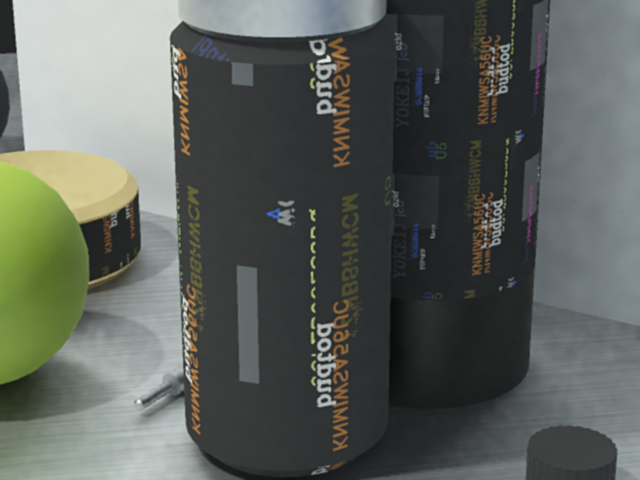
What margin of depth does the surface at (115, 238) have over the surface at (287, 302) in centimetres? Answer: 15.9 cm
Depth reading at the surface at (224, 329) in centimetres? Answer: 44.5 cm
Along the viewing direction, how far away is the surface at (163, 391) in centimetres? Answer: 50.7 cm
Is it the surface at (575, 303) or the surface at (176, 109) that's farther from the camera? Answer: the surface at (575, 303)
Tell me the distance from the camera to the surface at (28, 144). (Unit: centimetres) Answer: 69.9 cm
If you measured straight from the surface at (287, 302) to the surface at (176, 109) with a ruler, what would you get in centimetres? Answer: 6.5 cm
